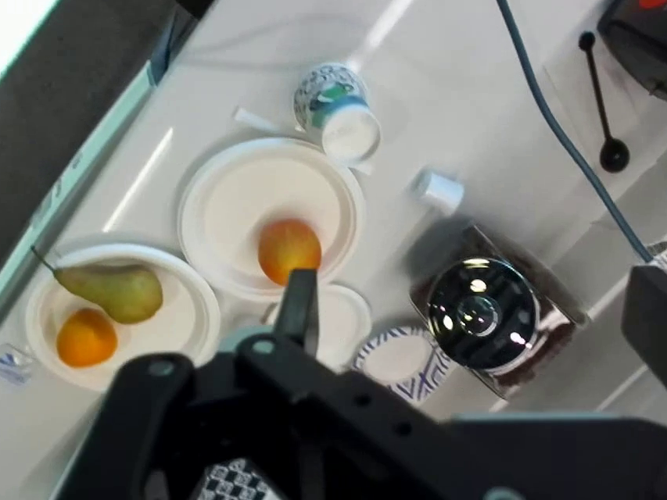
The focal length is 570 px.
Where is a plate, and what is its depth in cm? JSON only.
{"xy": [238, 199], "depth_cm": 68.7}
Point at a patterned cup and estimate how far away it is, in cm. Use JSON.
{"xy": [338, 111], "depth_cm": 54.6}
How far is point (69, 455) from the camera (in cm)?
80.7
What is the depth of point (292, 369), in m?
0.11
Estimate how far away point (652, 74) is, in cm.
66.5
